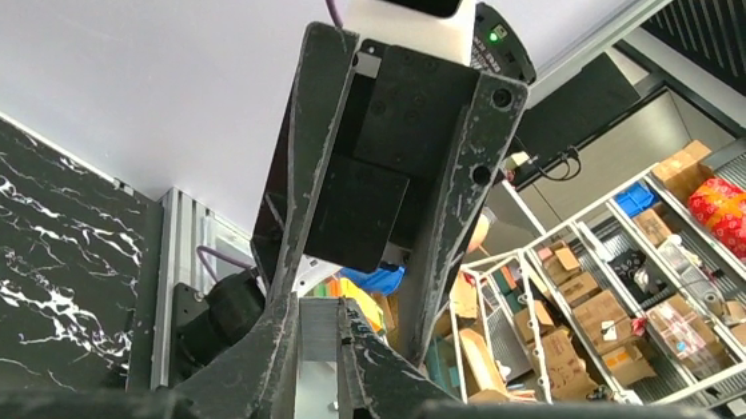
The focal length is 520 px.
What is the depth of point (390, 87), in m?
0.22
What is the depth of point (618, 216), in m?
3.84
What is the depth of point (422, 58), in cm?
21.6
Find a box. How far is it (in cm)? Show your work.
Position in the image: (649, 222)
Endpoints: (642, 214), (664, 241)
Size in pixels = √((664 − 642)² + (241 − 214)²) = 35 px
Real size ≈ 23.9 cm
Distance = focal length × real size / size in pixels = 520 × 23.9 / 35 = 355.1 cm
